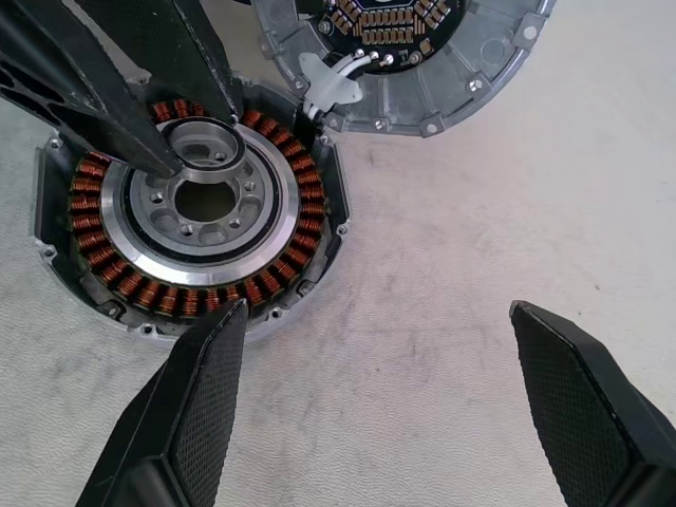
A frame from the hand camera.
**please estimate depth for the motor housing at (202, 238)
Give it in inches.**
4.4 in

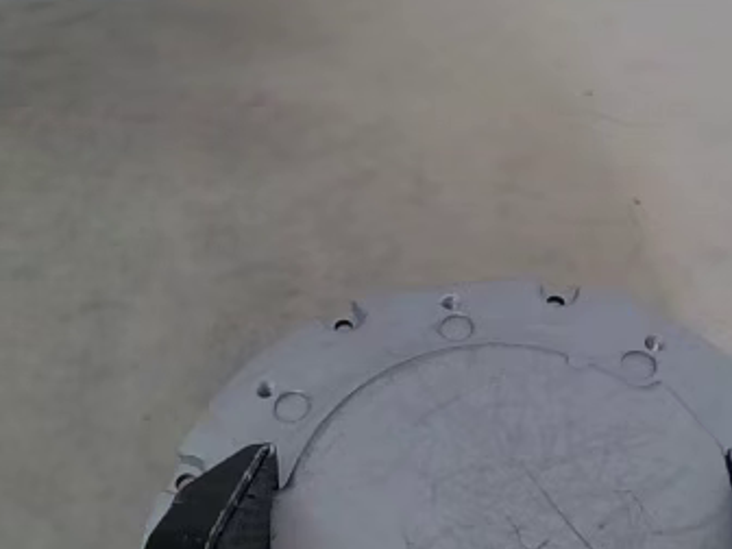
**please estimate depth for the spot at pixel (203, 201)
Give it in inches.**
7.0 in

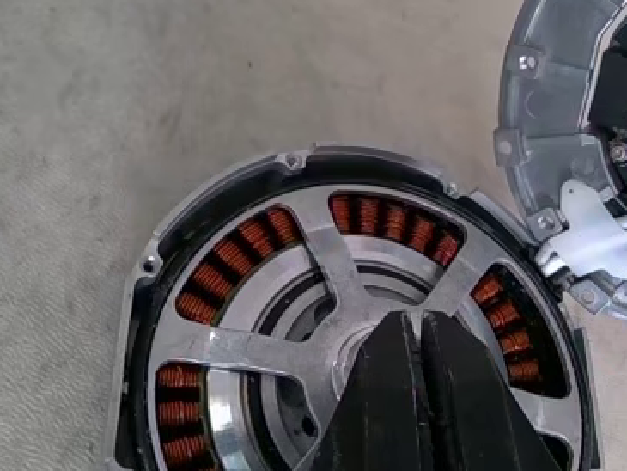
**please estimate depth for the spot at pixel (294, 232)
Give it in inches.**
4.4 in

